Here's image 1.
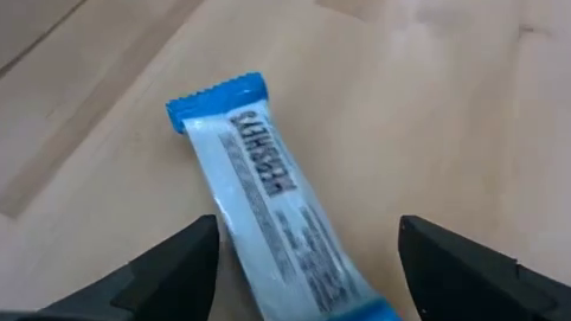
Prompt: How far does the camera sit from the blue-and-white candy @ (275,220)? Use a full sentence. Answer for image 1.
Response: Looking through the camera, the blue-and-white candy @ (275,220) is about 0.10 metres away.

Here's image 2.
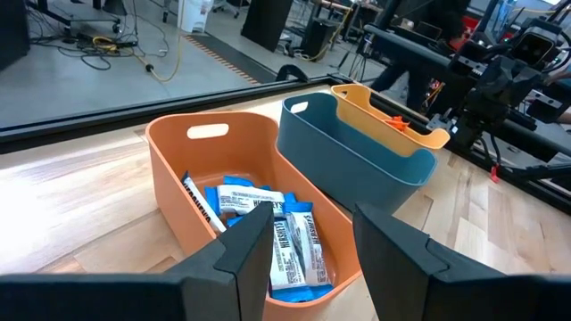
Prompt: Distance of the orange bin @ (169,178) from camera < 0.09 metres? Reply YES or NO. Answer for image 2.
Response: NO

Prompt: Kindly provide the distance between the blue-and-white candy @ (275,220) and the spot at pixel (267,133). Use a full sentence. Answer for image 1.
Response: The blue-and-white candy @ (275,220) and the spot at pixel (267,133) sit about 0.03 metres from each other.

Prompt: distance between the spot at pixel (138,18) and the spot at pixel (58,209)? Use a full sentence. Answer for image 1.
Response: Measured point to point, the spot at pixel (138,18) and the spot at pixel (58,209) are 0.09 metres apart.

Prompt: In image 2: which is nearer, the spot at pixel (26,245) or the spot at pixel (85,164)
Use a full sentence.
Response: Of the spot at pixel (26,245) and the spot at pixel (85,164), the one in front from the camera's view is the spot at pixel (26,245).

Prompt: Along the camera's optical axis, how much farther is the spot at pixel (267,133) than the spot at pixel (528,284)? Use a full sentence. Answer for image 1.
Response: The depth offset of the spot at pixel (267,133) relative to the spot at pixel (528,284) is 0.05 metres.

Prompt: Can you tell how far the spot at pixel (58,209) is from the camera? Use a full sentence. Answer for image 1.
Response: The z-distance from the camera to the spot at pixel (58,209) is 0.11 metres.

